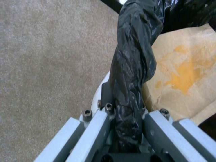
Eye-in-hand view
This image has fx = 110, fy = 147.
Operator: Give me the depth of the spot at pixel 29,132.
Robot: 308 mm
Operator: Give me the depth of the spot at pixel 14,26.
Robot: 337 mm
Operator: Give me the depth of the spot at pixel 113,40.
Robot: 554 mm
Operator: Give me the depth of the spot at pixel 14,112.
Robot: 298 mm
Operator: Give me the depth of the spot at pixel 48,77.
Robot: 360 mm
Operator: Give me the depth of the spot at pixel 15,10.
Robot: 347 mm
